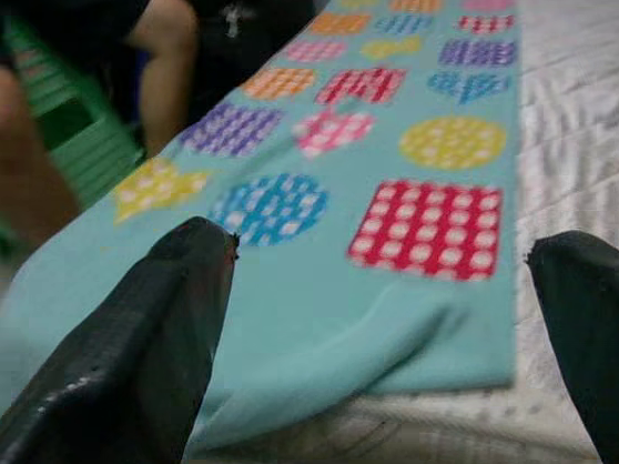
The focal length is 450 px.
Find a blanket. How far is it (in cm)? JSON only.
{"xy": [359, 296], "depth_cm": 37.1}
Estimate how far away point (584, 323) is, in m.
0.081
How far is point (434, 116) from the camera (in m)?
0.632
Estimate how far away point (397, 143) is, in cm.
57.9
